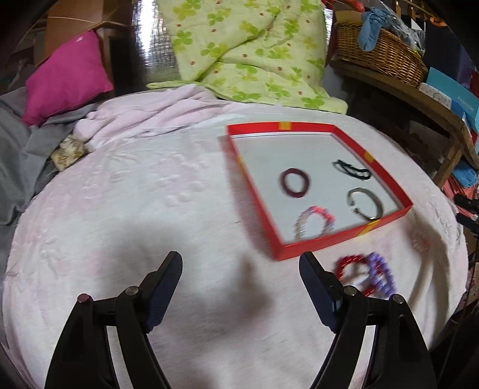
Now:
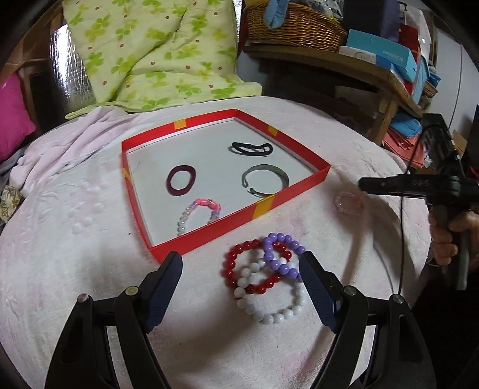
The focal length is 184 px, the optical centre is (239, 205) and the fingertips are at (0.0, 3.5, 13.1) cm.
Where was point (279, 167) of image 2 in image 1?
[376, 195]
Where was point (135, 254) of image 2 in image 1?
[246, 245]
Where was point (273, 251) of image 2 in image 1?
[374, 268]
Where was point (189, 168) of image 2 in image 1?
[301, 173]
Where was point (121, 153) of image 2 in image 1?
[226, 137]
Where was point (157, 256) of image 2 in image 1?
[283, 253]
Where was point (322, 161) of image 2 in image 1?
[407, 198]
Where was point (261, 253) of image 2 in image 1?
[361, 268]
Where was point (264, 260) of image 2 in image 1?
[367, 275]
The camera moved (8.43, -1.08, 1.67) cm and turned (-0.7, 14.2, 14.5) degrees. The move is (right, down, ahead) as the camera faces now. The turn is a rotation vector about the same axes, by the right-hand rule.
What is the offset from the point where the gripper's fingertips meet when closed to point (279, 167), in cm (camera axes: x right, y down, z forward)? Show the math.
Match in image 1: (376, 195)
Lens distortion: too large to triangulate
Estimated depth ≈ 26.1 cm
Right of the camera ≈ 5.9 cm
Down from the camera ≈ -5.5 cm
From the fingertips = (right, down, depth) - fingertips = (5.9, -5.5, 26.1) - (0.0, 3.5, 13.1) = (5.9, -9.0, 13.0) cm
Between the fingers? no
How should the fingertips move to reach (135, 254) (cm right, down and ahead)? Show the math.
Match in image 1: (246, 245)
Lens distortion: too large to triangulate
Estimated depth ≈ 17.1 cm
Right of the camera ≈ -11.2 cm
Down from the camera ≈ 5.3 cm
From the fingertips = (right, down, depth) - fingertips = (-11.2, 5.3, 17.1) - (0.0, 3.5, 13.1) = (-11.2, 1.8, 4.0) cm
Between the fingers? no
